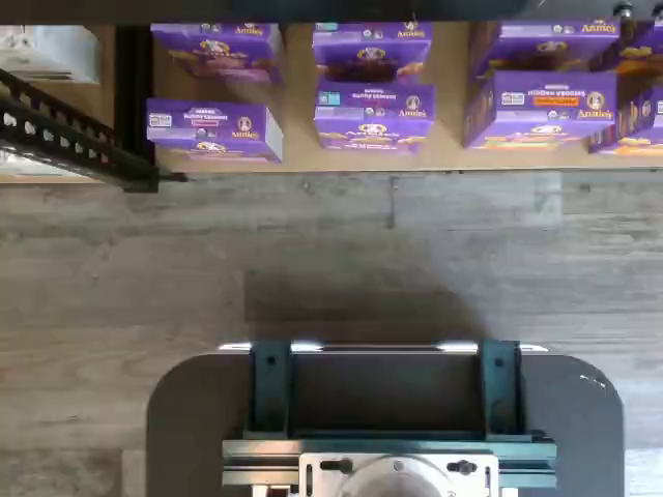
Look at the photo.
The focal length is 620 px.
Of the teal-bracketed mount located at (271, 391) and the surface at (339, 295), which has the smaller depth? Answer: The teal-bracketed mount located at (271, 391).
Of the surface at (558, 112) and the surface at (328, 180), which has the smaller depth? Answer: The surface at (558, 112).
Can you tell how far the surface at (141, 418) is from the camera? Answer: Around 102.0 centimetres.
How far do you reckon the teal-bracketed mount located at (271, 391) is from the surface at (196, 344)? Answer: Around 40.0 centimetres.
